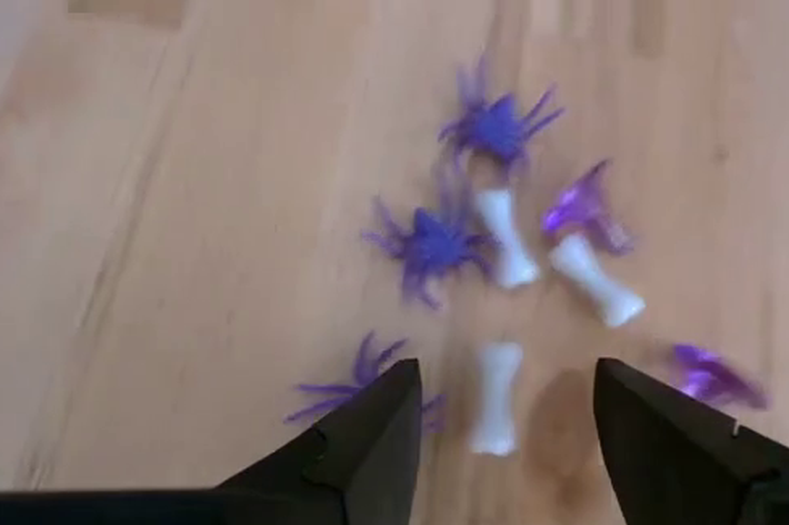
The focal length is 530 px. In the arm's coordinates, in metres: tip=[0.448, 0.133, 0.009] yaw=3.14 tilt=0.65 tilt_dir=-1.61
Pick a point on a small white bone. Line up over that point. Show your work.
Small white bone: at (573, 257)
Spot straight below the gripper: (509, 386)
Offset right in the picture: about 0.016 m
Offset up in the picture: about 0.031 m
Picture right, in the arm's axes = (cos(yaw), sin(yaw)) = (cos(3.14), sin(3.14)) = (-1.000, 0.002)
Picture up, in the arm's axes = (-sin(yaw), cos(yaw)) = (-0.002, -1.000)
Move = offset right * picture right + offset up * picture up = 0.016 * (-1.000, 0.002) + 0.031 * (-0.002, -1.000) = (-0.016, -0.031) m
Target = tip + move = (0.448, 0.133) + (-0.016, -0.031) = (0.432, 0.102) m
Length of the move = sqrt((-0.016)^2 + (-0.031)^2) = 0.035 m
Lined up to begin with (within 0.02 m)? 0.035 >= 0.02, so no
